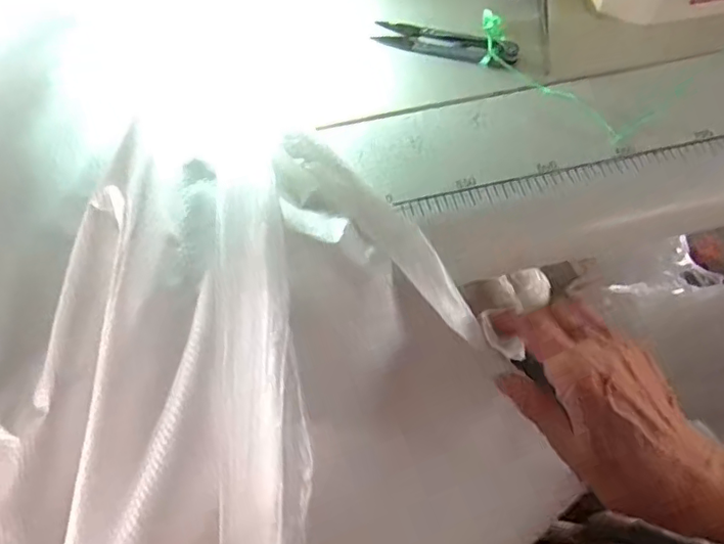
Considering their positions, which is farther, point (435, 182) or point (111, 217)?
point (435, 182)

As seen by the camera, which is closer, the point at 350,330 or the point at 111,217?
the point at 111,217

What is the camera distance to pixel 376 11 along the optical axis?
0.41m

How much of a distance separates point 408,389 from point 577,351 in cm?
9.8

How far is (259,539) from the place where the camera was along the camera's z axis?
21.3 cm

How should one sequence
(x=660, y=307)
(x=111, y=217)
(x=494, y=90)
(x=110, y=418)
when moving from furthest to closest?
(x=660, y=307) > (x=494, y=90) > (x=111, y=217) > (x=110, y=418)

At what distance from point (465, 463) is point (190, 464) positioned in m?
0.17

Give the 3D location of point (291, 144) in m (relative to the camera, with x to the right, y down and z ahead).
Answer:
(-0.040, -0.073, 0.336)

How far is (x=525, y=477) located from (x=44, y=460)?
9.67 inches

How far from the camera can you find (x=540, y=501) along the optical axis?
0.32m

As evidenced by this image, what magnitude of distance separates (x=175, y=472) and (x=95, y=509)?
1.68 inches

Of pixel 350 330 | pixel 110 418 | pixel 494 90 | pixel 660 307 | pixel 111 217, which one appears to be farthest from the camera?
pixel 660 307

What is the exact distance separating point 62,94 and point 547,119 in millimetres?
285

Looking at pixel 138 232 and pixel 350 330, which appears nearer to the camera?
pixel 138 232

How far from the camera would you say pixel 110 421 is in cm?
26.0

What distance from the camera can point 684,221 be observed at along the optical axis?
79.4cm

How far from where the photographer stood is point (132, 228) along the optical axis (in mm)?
281

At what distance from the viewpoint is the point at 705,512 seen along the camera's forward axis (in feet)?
0.93

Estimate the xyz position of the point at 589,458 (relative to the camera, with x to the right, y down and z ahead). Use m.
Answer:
(0.118, 0.097, 0.304)

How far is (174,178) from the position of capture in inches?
12.23

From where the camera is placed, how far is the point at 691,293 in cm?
81.8

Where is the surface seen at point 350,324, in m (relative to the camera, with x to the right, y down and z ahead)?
(-0.007, 0.029, 0.327)

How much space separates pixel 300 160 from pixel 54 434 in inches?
7.28
